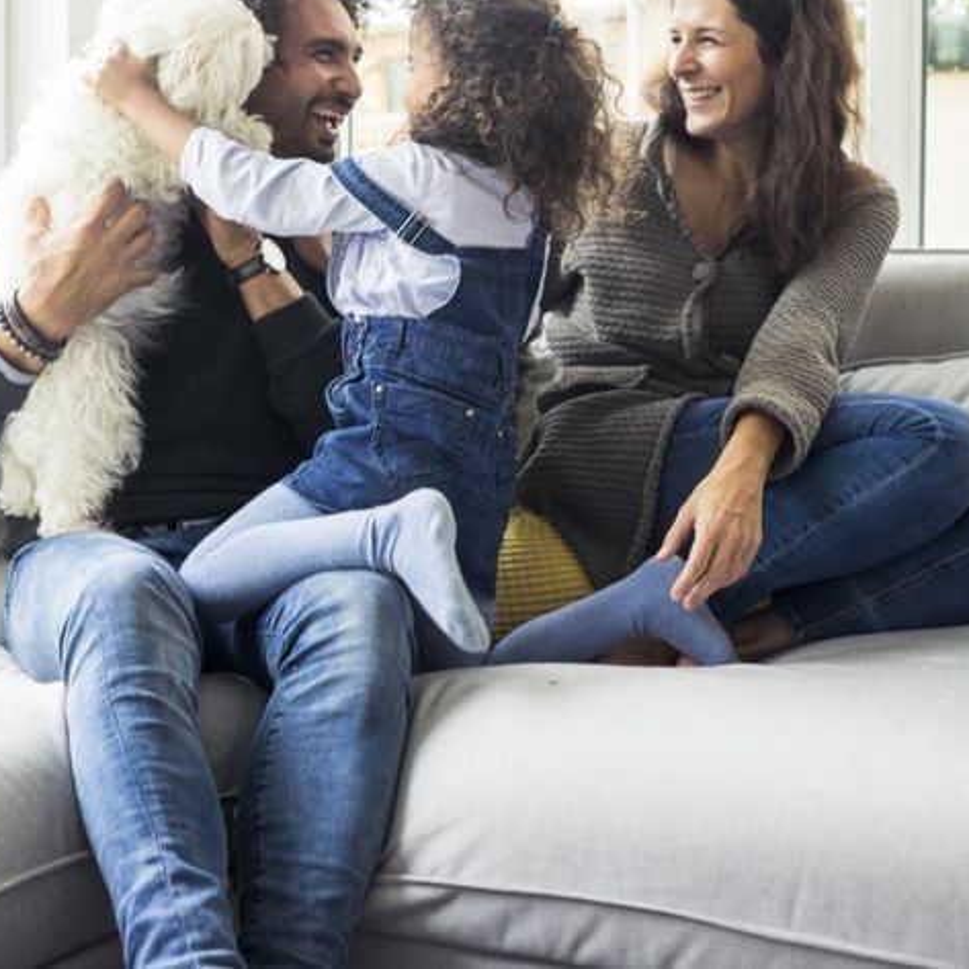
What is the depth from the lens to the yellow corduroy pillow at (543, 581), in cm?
208.6
